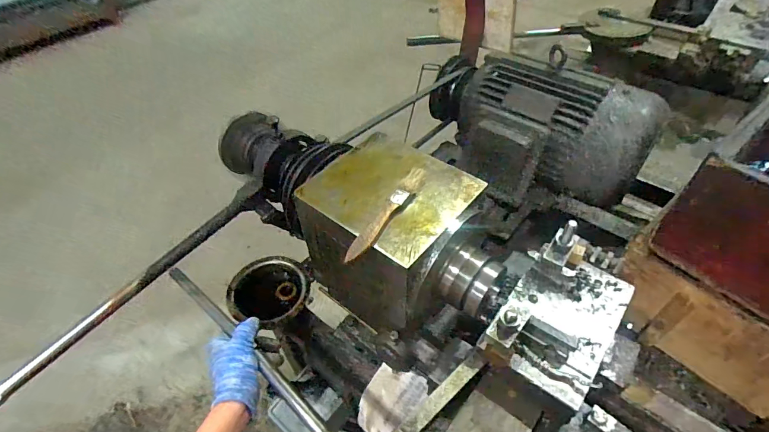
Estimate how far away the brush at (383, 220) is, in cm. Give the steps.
Opposite edges: (423, 169), (345, 263)
Real span across the line of sight ≈ 13.3 cm
Span in the image = √((423 − 345)² + (263 − 169)²) = 122 px
Focal length ≈ 390 px
Distance from the camera = focal length × real span / span in the image = 390 × 13.3 / 122 = 42.5 cm
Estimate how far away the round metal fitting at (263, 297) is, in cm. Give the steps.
Opposite edges: (226, 292), (309, 292)
Real span across the line of sight ≈ 13.9 cm
Span in the image = 309 − 226 = 83 px
Distance from the camera = focal length × real span / span in the image = 390 × 13.9 / 83 = 65.3 cm
